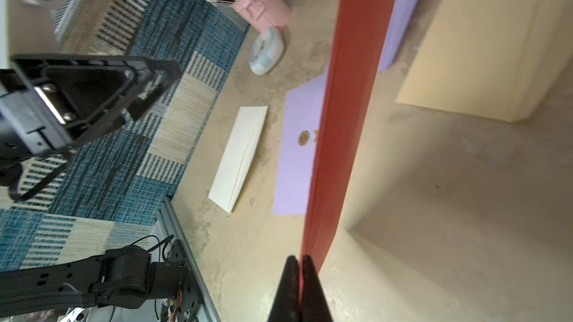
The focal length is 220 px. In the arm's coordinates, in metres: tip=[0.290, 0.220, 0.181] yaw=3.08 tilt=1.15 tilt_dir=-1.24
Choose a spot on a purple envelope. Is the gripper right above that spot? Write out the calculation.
Purple envelope: pixel (304, 99)
Spot straight below the gripper: (417, 282)
Gap right in the picture ~ -0.120 m
Gap up in the picture ~ 0.267 m
Picture right, in the arm's axes = (cos(yaw), sin(yaw)) = (cos(3.08), sin(3.08)) = (-0.998, 0.062)
Picture up, in the arm's axes = (-sin(yaw), cos(yaw)) = (-0.062, -0.998)
Move = gap right * picture right + gap up * picture up = -0.120 * (-0.998, 0.062) + 0.267 * (-0.062, -0.998) = (0.103, -0.274) m
New position = tip + move = (0.290, 0.220) + (0.103, -0.274) = (0.393, -0.054) m
Distance to move = sqrt(0.103**2 + (-0.274)**2) = 0.293 m
Lined up (within 0.02 m)? 0.293 >= 0.02, so no
